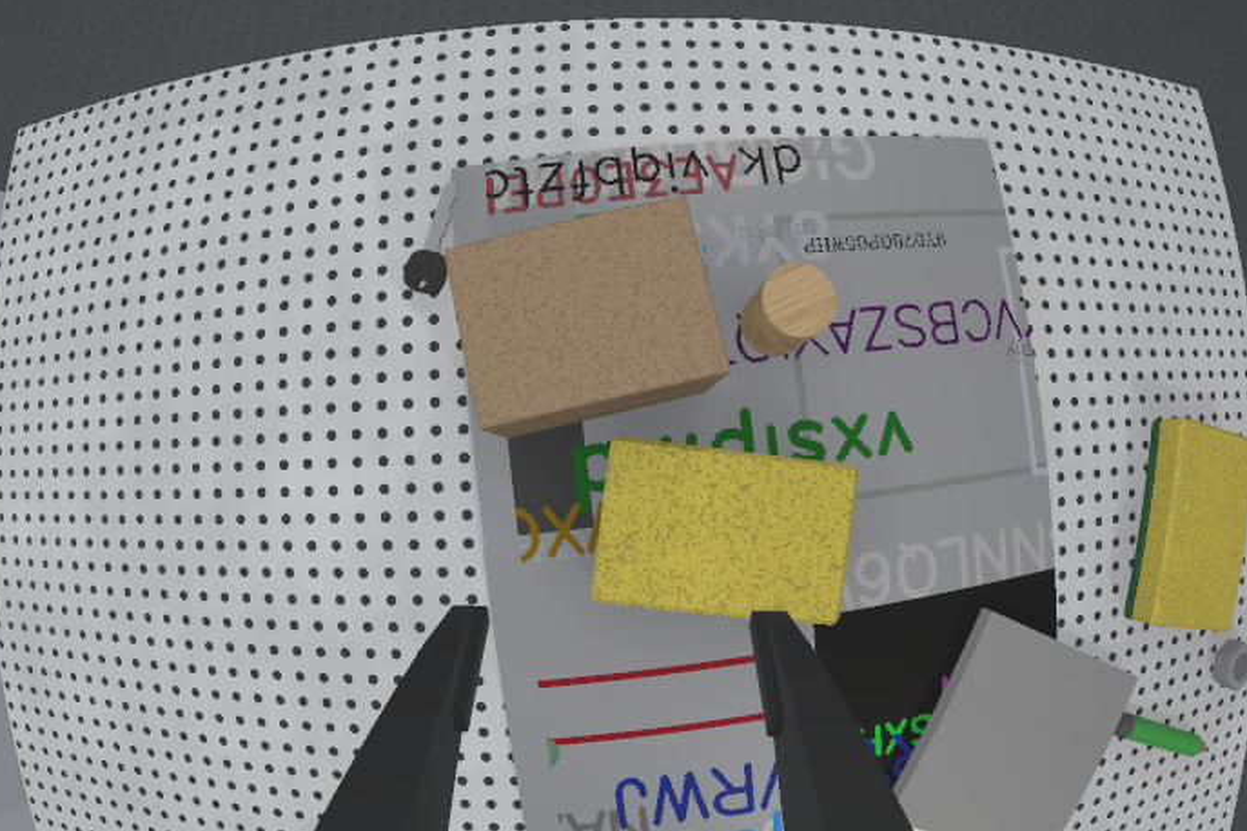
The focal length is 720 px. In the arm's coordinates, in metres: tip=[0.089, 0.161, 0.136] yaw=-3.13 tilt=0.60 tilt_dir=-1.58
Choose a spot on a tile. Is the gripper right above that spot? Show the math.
Tile: at (1013, 741)
Spot straight below the gripper: (613, 538)
Offset right in the image ≈ 0.191 m
Offset up in the image ≈ -0.102 m
Image right, in the arm's axes = (cos(yaw), sin(yaw)) = (cos(-3.13), sin(-3.13)) = (-1.000, -0.012)
Image up, in the arm's axes = (-sin(yaw), cos(yaw)) = (0.012, -1.000)
Move = offset right * image right + offset up * image up = 0.191 * (-1.000, -0.012) + (-0.102) * (0.012, -1.000) = (-0.192, 0.100) m
Goal = tip + move = (0.089, 0.161) + (-0.192, 0.100) = (-0.103, 0.261) m
Distance to move = sqrt((-0.192)^2 + 0.100^2) = 0.216 m
Lined up (within 0.02 m)? 0.216 >= 0.02, so no
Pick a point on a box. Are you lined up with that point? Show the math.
Box: at (585, 318)
Spot straight below the gripper: (613, 538)
Offset right in the image ≈ -0.011 m
Offset up in the image ≈ 0.075 m
Image right, in the arm's axes = (cos(yaw), sin(yaw)) = (cos(-3.13), sin(-3.13)) = (-1.000, -0.012)
Image up, in the arm's axes = (-sin(yaw), cos(yaw)) = (0.012, -1.000)
Move = offset right * image right + offset up * image up = -0.011 * (-1.000, -0.012) + 0.075 * (0.012, -1.000) = (0.012, -0.075) m
Goal = tip + move = (0.089, 0.161) + (0.012, -0.075) = (0.101, 0.086) m
Distance to move = sqrt(0.012^2 + (-0.075)^2) = 0.076 m
Lined up (within 0.02 m)? 0.076 >= 0.02, so no
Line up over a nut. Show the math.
Nut: at (1240, 666)
Spot straight below the gripper: (613, 538)
Offset right in the image ≈ 0.365 m
Offset up in the image ≈ -0.089 m
Image right, in the arm's axes = (cos(yaw), sin(yaw)) = (cos(-3.13), sin(-3.13)) = (-1.000, -0.012)
Image up, in the arm's axes = (-sin(yaw), cos(yaw)) = (0.012, -1.000)
Move = offset right * image right + offset up * image up = 0.365 * (-1.000, -0.012) + (-0.089) * (0.012, -1.000) = (-0.366, 0.085) m
Goal = tip + move = (0.089, 0.161) + (-0.366, 0.085) = (-0.277, 0.246) m
Distance to move = sqrt((-0.366)^2 + 0.085^2) = 0.376 m
Lined up before moving (within 0.02 m)? 0.376 >= 0.02, so no
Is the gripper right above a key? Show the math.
Key: at (431, 256)
Spot straight below the gripper: (613, 538)
Offset right in the image ≈ -0.082 m
Offset up in the image ≈ 0.115 m
Image right, in the arm's axes = (cos(yaw), sin(yaw)) = (cos(-3.13), sin(-3.13)) = (-1.000, -0.012)
Image up, in the arm's axes = (-sin(yaw), cos(yaw)) = (0.012, -1.000)
Move = offset right * image right + offset up * image up = -0.082 * (-1.000, -0.012) + 0.115 * (0.012, -1.000) = (0.083, -0.114) m
Goal = tip + move = (0.089, 0.161) + (0.083, -0.114) = (0.172, 0.047) m
Distance to move = sqrt(0.083^2 + (-0.114)^2) = 0.141 m
Lined up (within 0.02 m)? 0.141 >= 0.02, so no
